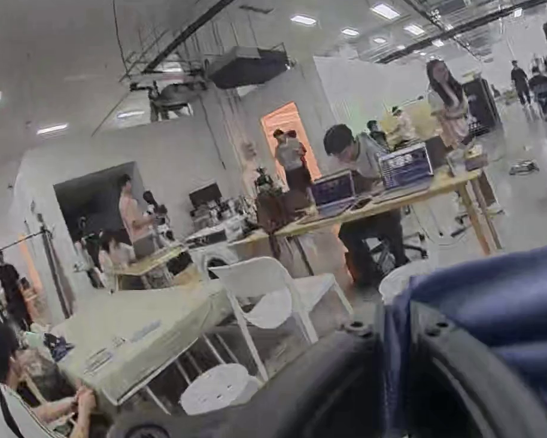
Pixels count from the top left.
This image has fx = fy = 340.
**How far off is the point at (221, 35) from the point at (462, 251)?
a. 6.83 m
b. 4.56 m
c. 2.04 m
d. 3.05 m**
a

**How do the point at (498, 250) and the point at (340, 92) compare, which is closer to the camera?
a. the point at (340, 92)
b. the point at (498, 250)**
b

**distance from camera to the point at (318, 183)?
a. 2.19 m
b. 1.16 m**
a

**How far away does the point at (462, 251) sit from the point where this was shot?
a. 0.99 m
b. 1.53 m
c. 0.64 m
d. 2.37 m**
d

